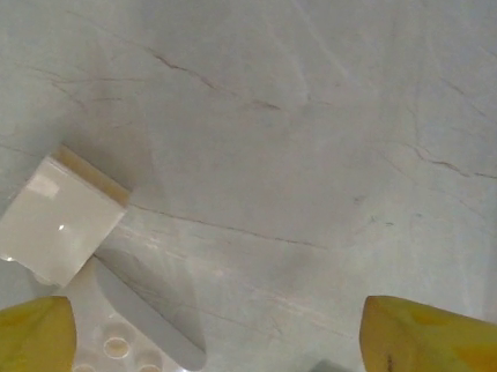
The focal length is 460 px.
in the photo, does the studded cream brick @ [128, 357] have to go down or up to get to the smooth cream brick @ [59, 235]? up
With fingers that open to 20 mm, is the smooth cream brick @ [59, 235] narrow enough for the gripper to close around it? (yes/no) No
